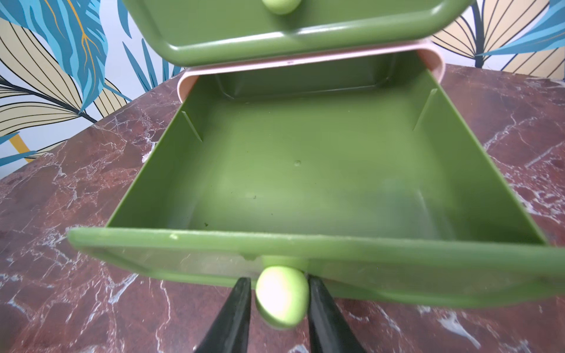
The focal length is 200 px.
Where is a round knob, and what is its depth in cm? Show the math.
Location: (281, 288)
Edges: (255, 297), (309, 297)
Apparent size = 309 - 255 = 54 px
True size: about 2.2 cm
Depth = focal length * true size / apparent size = 200 * 2.2 / 54 = 8.1 cm
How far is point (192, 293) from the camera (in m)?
0.20
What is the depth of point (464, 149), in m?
0.10
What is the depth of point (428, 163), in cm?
13.0
